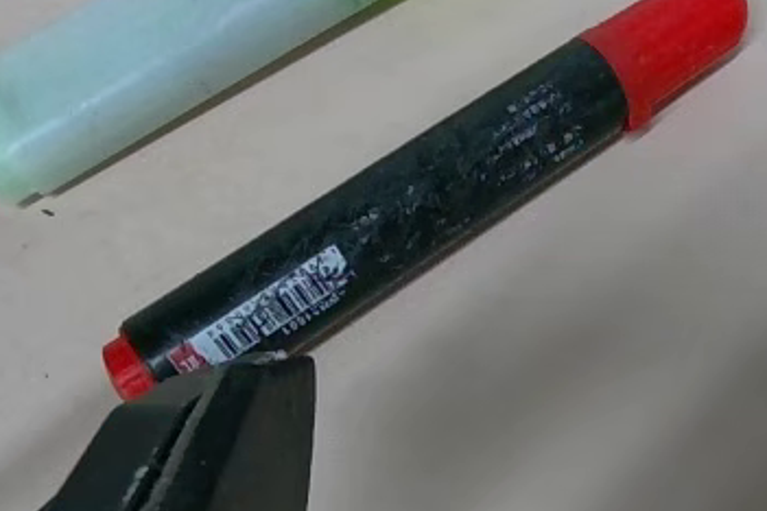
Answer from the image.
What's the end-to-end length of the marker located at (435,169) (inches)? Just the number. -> 4.5
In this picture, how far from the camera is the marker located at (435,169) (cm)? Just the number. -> 12.7
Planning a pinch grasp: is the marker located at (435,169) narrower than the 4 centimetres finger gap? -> yes
